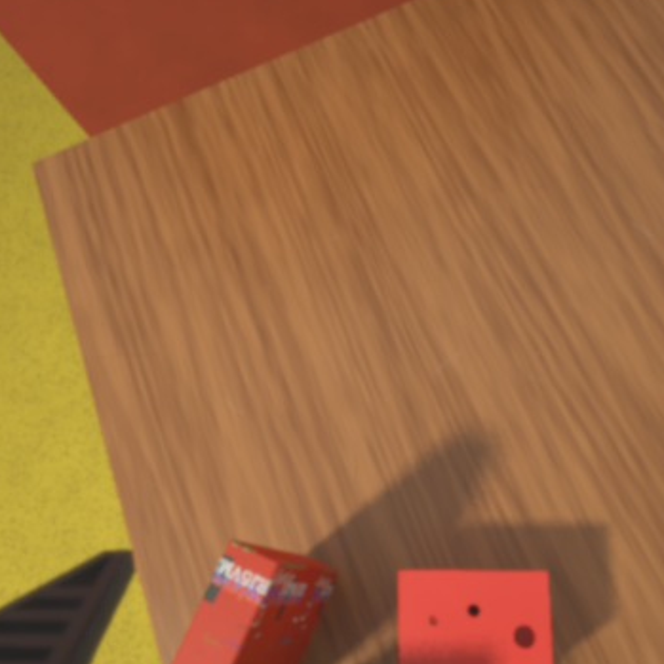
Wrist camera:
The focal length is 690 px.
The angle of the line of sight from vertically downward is 25 degrees.
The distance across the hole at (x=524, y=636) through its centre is 0.9 centimetres.
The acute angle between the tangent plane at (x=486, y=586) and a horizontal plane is 0 degrees.
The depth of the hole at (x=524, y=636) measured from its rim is 1.0 centimetres.
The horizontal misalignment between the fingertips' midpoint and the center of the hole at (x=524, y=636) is 3.2 centimetres.
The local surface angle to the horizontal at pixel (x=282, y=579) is 89 degrees.
